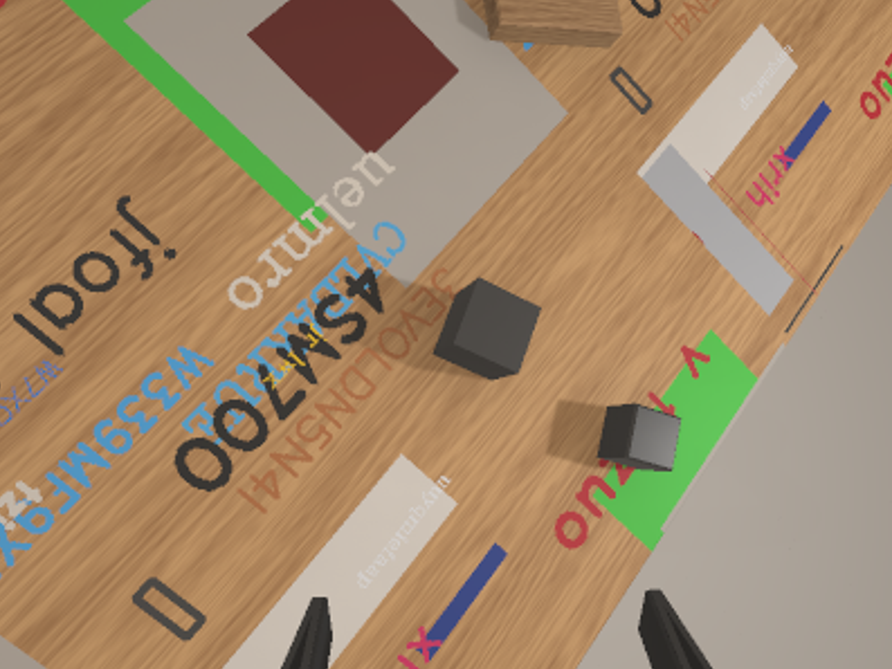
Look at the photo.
What two moves in the plane at right angles to the fingers would put the TCP in line with the block at (551, 12)? Roughly is fine.

57 mm to the right / 132 mm up

Can you see if the block at (639, 436) is left of the fingertips? Yes or no?

no

my fingertips and the cube at (488, 331): how far apart? Roughly is fine.

roughly 173 mm

how far left or right do the fingers have to go to be in line with pixel (207, 50)
Roughly is fine.

121 mm to the left

Give the up/down error between the gripper's forward axis and pixel (207, 50), measured in the wrist camera view. Roughly is fine.

113 mm up

